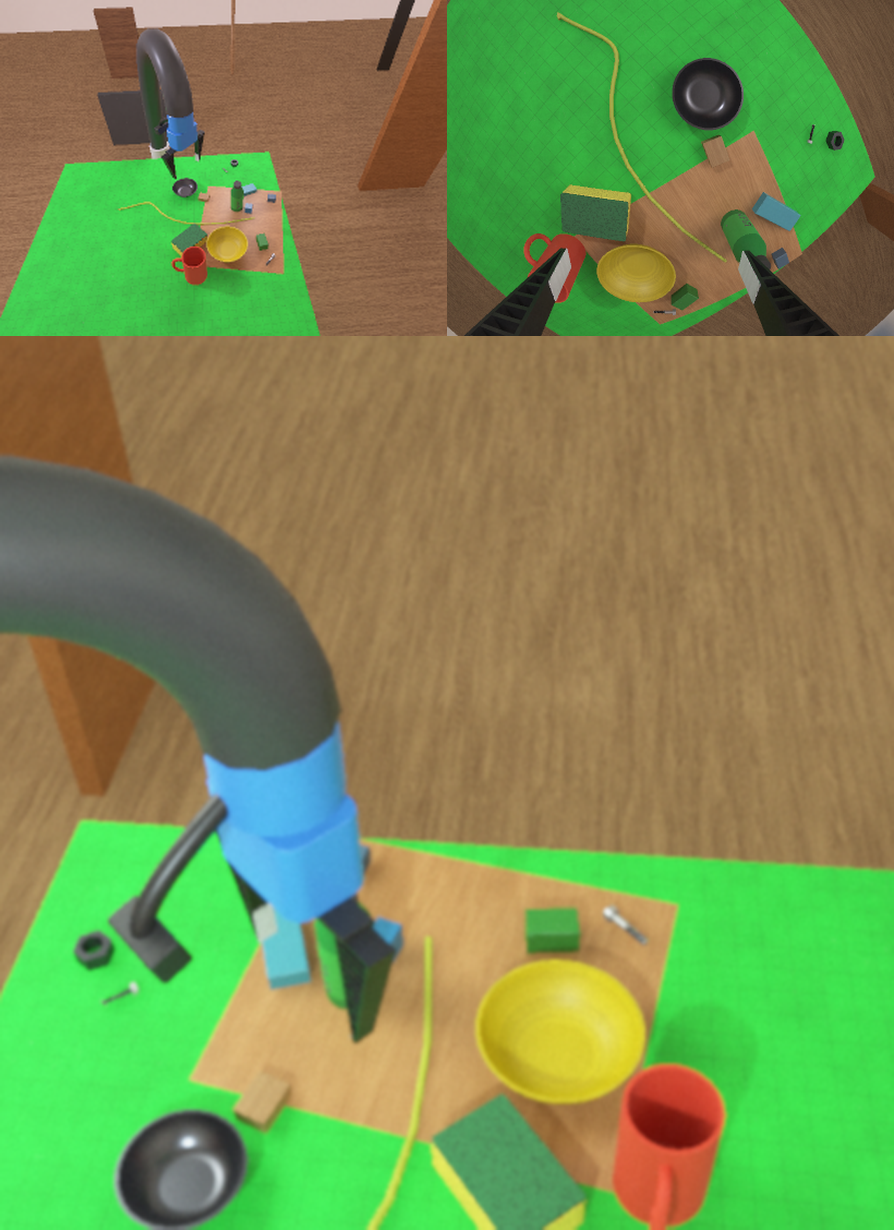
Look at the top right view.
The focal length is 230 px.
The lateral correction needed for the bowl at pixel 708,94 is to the right.
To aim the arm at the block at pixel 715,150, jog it 8.9 centimeters to the right and 1.7 centimeters up.
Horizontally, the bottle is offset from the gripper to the right.
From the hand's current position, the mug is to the left.
